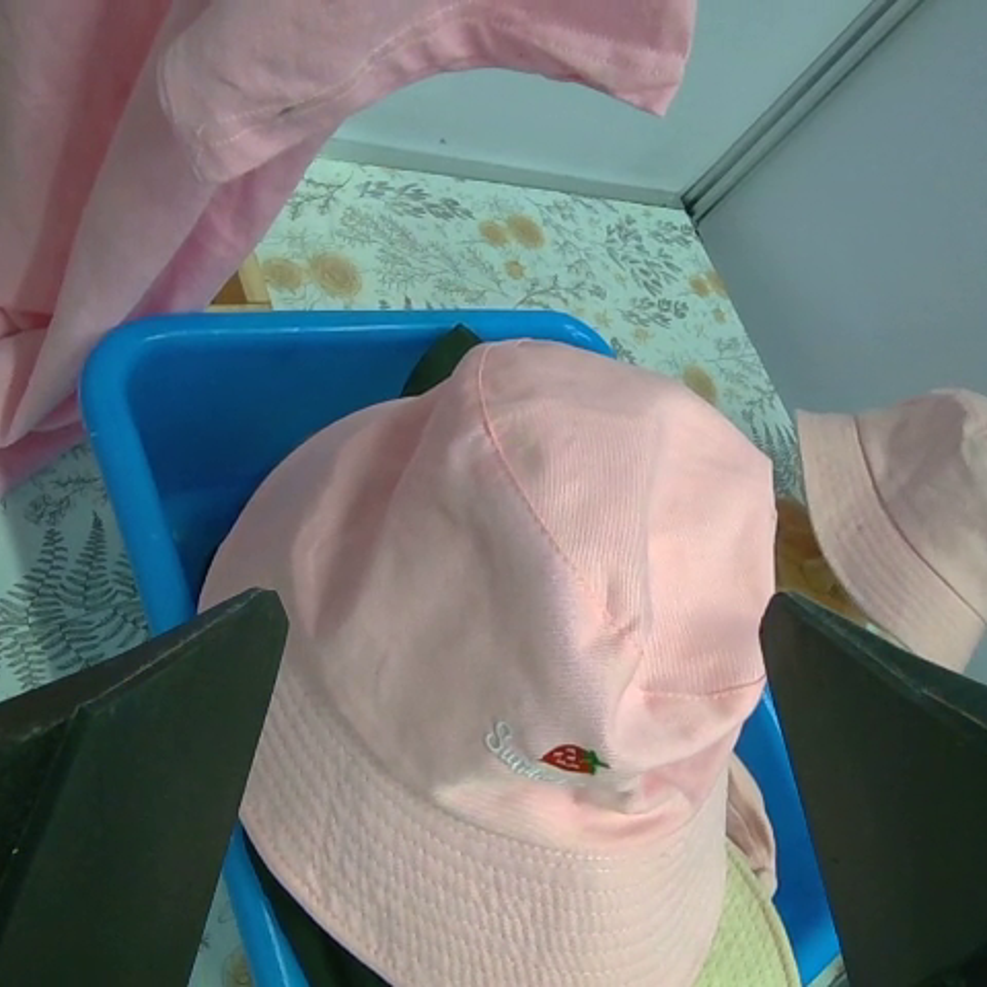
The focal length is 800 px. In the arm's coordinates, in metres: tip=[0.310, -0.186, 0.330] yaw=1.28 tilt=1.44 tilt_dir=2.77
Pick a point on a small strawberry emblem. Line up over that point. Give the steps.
Small strawberry emblem: at (572, 759)
Spot straight below the gripper: (274, 763)
Gap right in the image ≈ 0.062 m
Gap up in the image ≈ -0.005 m
Image right, in the arm's axes = (cos(yaw), sin(yaw)) = (cos(1.28), sin(1.28)) = (0.287, 0.958)
Image up, in the arm's axes = (-sin(yaw), cos(yaw)) = (-0.958, 0.287)
Move = gap right × image right + gap up × image up = 0.062 × (0.287, 0.958) + (-0.005) × (-0.958, 0.287) = (0.023, 0.058) m
Goal = tip + move = (0.310, -0.186) + (0.023, 0.058) = (0.333, -0.128) m
Length of the move = √(0.023² + 0.058²) = 0.062 m
Lined up to begin with (within 0.02 m)? 0.062 ≥ 0.02, so no
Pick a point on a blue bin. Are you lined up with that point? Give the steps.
Blue bin: at (198, 401)
Spot straight below the gripper: (274, 763)
Gap right in the image ≈ -0.044 m
Gap up in the image ≈ 0.184 m
Image right, in the arm's axes = (cos(yaw), sin(yaw)) = (cos(1.28), sin(1.28)) = (0.287, 0.958)
Image up, in the arm's axes = (-sin(yaw), cos(yaw)) = (-0.958, 0.287)
Move = gap right × image right + gap up × image up = -0.044 × (0.287, 0.958) + 0.184 × (-0.958, 0.287) = (-0.189, 0.011) m
Goal = tip + move = (0.310, -0.186) + (-0.189, 0.011) = (0.121, -0.175) m
Length of the move = √((-0.189)² + 0.011²) = 0.189 m
Lined up (within 0.02 m)? 0.189 ≥ 0.02, so no
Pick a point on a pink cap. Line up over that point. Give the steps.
Pink cap: at (961, 519)
Spot straight below the gripper: (274, 763)
Gap right in the image ≈ 0.381 m
Gap up in the image ≈ 0.186 m
Image right, in the arm's axes = (cos(yaw), sin(yaw)) = (cos(1.28), sin(1.28)) = (0.287, 0.958)
Image up, in the arm's axes = (-sin(yaw), cos(yaw)) = (-0.958, 0.287)
Move = gap right × image right + gap up × image up = 0.381 × (0.287, 0.958) + 0.186 × (-0.958, 0.287) = (-0.069, 0.418) m
Goal = tip + move = (0.310, -0.186) + (-0.069, 0.418) = (0.241, 0.232) m
Length of the move = √((-0.069)² + 0.418²) = 0.424 m
Lined up to begin with (within 0.02 m)? 0.424 ≥ 0.02, so no
